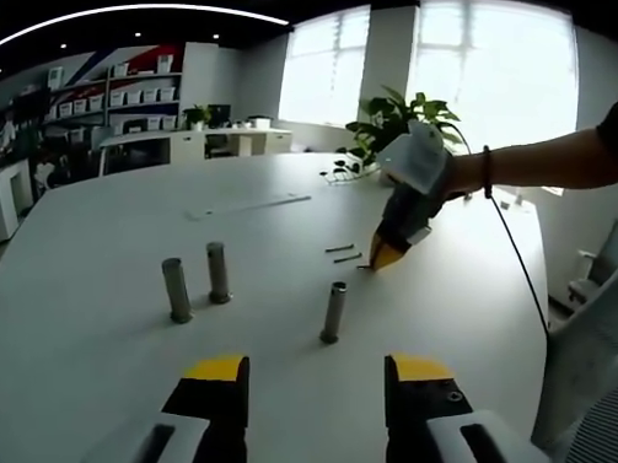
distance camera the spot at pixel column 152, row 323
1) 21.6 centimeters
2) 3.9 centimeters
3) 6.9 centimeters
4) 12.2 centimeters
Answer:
1
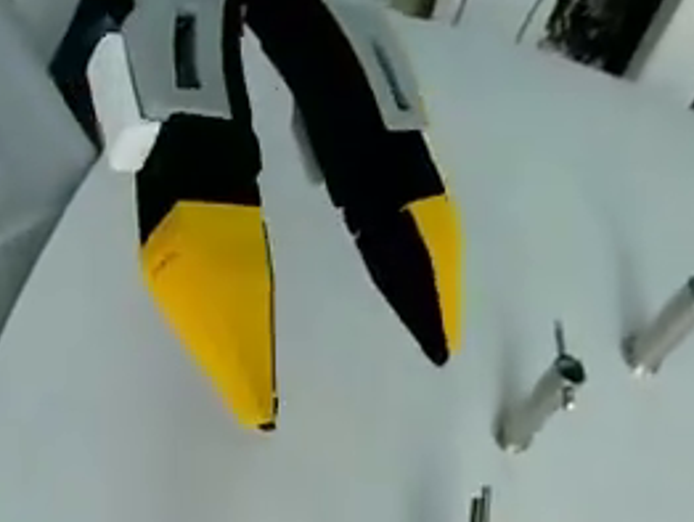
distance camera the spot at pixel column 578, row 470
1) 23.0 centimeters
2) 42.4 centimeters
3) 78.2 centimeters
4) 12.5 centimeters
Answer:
1
